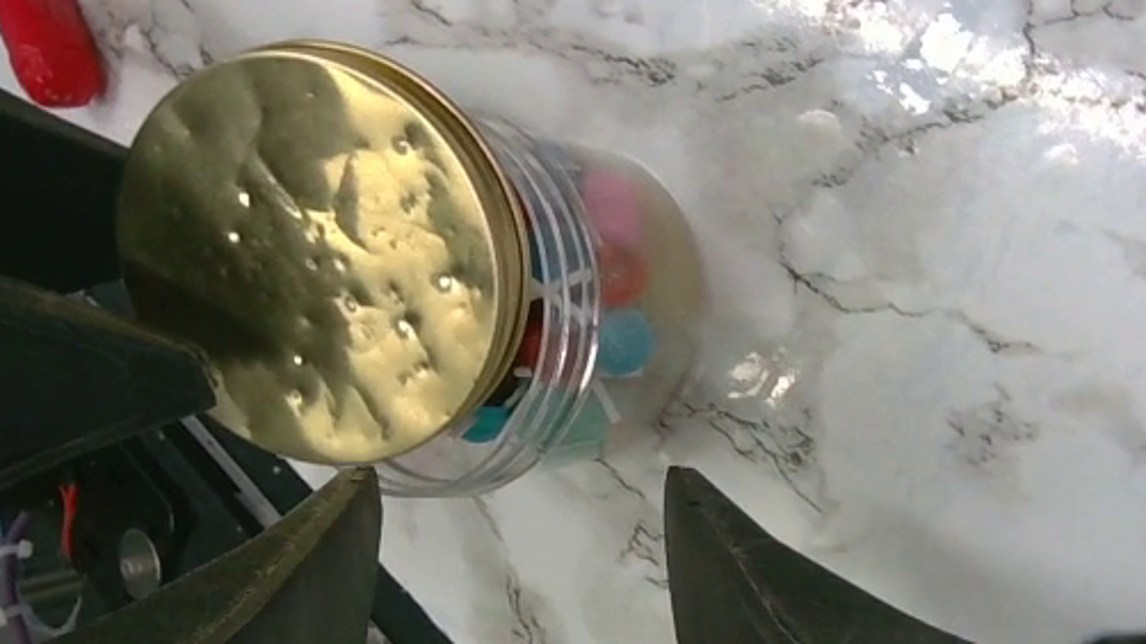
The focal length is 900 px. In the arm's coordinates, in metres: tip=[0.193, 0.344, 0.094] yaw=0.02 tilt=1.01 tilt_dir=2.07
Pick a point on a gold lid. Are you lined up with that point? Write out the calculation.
Gold lid: at (325, 222)
Where the gripper would land if lowered vertically: (727, 451)
Error right in the image ≈ -0.039 m
Error up in the image ≈ 0.048 m
Image right, in the arm's axes = (cos(yaw), sin(yaw)) = (cos(0.02), sin(0.02)) = (1.000, 0.020)
Image up, in the arm's axes = (-sin(yaw), cos(yaw)) = (-0.020, 1.000)
Move = error right * image right + error up * image up = -0.039 * (1.000, 0.020) + 0.048 * (-0.020, 1.000) = (-0.040, 0.047) m
Goal = tip + move = (0.193, 0.344) + (-0.040, 0.047) = (0.153, 0.391) m
Length of the move = sqrt((-0.040)^2 + 0.047^2) = 0.062 m
Lined up (within 0.02 m)? 0.062 >= 0.02, so no
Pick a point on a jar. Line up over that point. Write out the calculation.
Jar: at (425, 291)
Where the gripper would land if lowered vertically: (727, 451)
Error right in the image ≈ -0.021 m
Error up in the image ≈ 0.034 m
Image right, in the arm's axes = (cos(yaw), sin(yaw)) = (cos(0.02), sin(0.02)) = (1.000, 0.020)
Image up, in the arm's axes = (-sin(yaw), cos(yaw)) = (-0.020, 1.000)
Move = error right * image right + error up * image up = -0.021 * (1.000, 0.020) + 0.034 * (-0.020, 1.000) = (-0.022, 0.034) m
Goal = tip + move = (0.193, 0.344) + (-0.022, 0.034) = (0.171, 0.378) m
Length of the move = sqrt((-0.022)^2 + 0.034^2) = 0.040 m
Lined up to begin with (within 0.02 m)? 0.040 >= 0.02, so no
